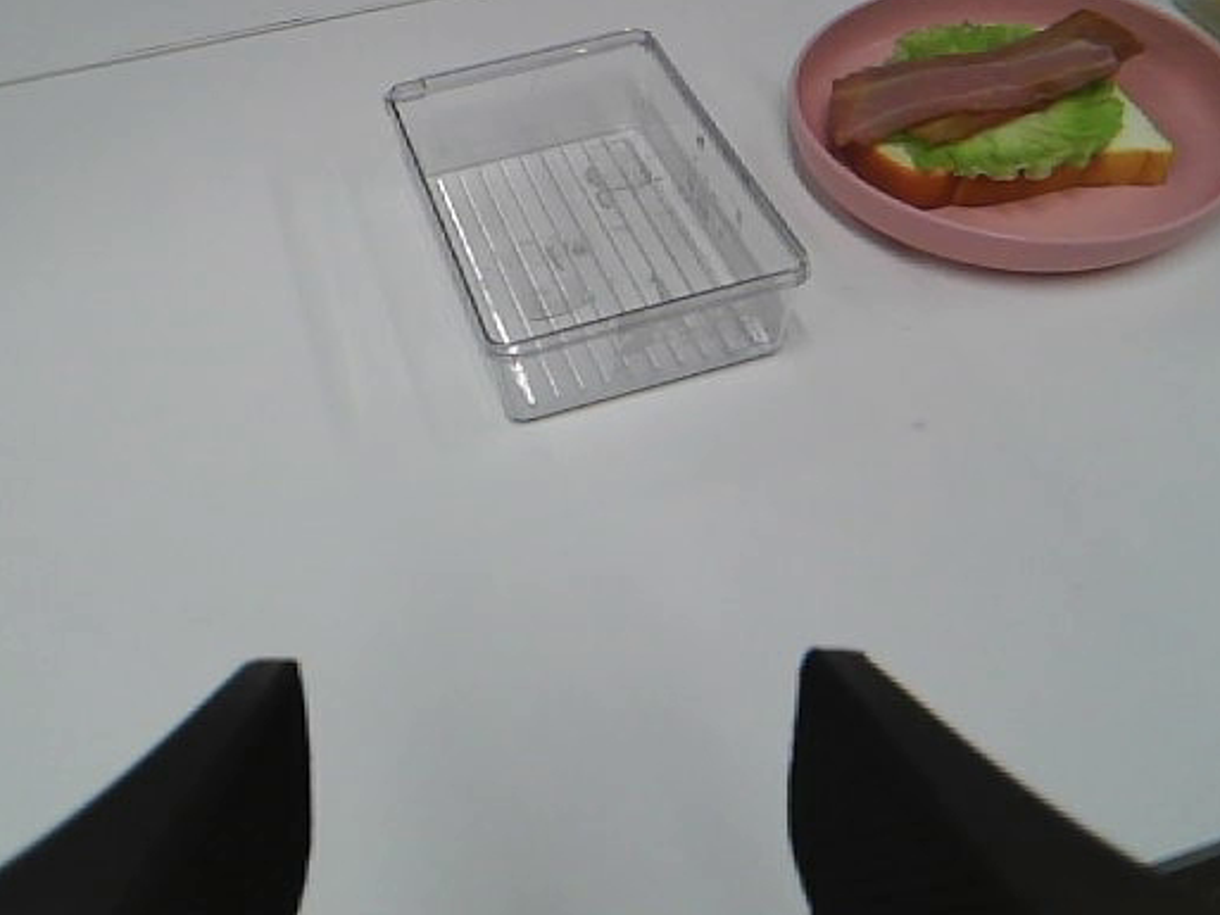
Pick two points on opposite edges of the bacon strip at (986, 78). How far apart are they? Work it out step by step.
Actual size: about 14.8 cm
Opposite edges: (829, 122), (1136, 38)
Size in pixels = sqrt((1136 - 829)^2 + (122 - 38)^2) = 318 px
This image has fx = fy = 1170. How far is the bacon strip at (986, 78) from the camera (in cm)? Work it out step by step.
Depth = focal length * actual size / size in pixels = 1170 * 14.8 / 318 = 54.5 cm
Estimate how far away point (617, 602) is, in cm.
41.7
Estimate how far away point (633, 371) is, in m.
0.480
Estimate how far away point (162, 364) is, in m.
0.509
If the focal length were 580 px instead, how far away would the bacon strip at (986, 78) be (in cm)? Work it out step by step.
Depth = focal length * actual size / size in pixels = 580 * 14.8 / 318 = 27.0 cm
